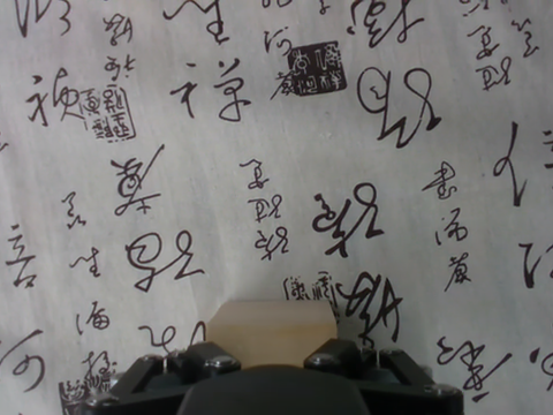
Point (4,322) lies at roughly 31 cm from the camera.
distance from point (207,218) to point (180,200) is roughly 2 cm
Along the camera's viewing axis, point (10,25) is 30 cm out.
Point (290,193) and point (517,218) sit about 13 cm from each other.
Taking depth into account, point (4,322) and point (10,25) are 17 cm apart.
From the viewpoint of this photo, point (290,193) is 30 cm away.
The range from the camera to point (21,308) is 31 cm.
The image puts point (180,200) at a depth of 30 cm.
